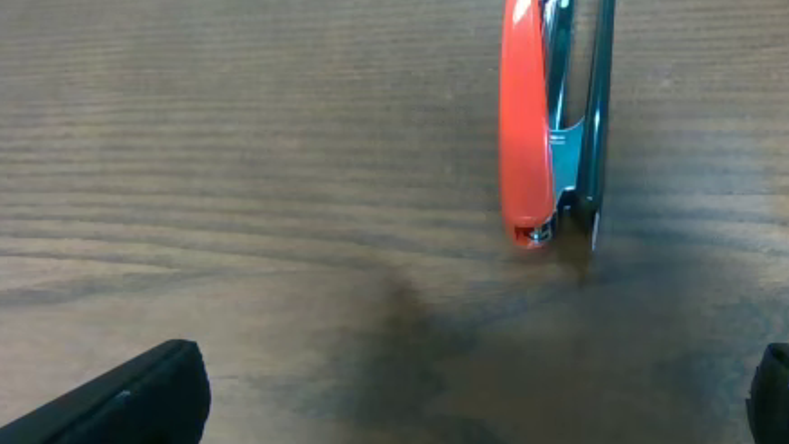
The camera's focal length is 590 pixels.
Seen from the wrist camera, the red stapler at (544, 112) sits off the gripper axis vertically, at 0.9 cm up.
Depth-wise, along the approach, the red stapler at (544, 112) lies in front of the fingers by 9.6 cm.
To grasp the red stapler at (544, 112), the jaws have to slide right.
